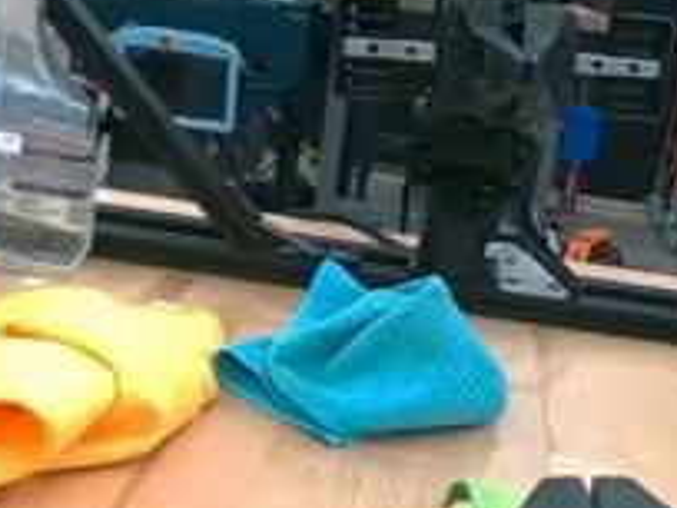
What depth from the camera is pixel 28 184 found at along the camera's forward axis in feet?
2.418

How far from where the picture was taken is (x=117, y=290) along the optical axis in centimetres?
72.1

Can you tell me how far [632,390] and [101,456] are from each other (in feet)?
1.078

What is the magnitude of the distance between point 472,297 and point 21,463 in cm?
37.9

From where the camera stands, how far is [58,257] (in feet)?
2.463

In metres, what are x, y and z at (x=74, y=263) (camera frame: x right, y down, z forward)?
(-0.172, 0.008, 0.752)

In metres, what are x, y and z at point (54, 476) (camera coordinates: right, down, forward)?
(-0.121, 0.097, 0.482)

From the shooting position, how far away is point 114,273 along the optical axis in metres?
0.749

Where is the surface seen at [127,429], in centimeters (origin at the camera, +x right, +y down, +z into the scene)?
(-9.1, 7.9, 49.1)

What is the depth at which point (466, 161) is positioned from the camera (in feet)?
2.370

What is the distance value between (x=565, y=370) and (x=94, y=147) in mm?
348

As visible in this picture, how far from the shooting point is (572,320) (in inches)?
29.36

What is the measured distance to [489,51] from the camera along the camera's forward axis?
1.793ft

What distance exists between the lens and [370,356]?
0.555m

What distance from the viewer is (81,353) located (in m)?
0.501
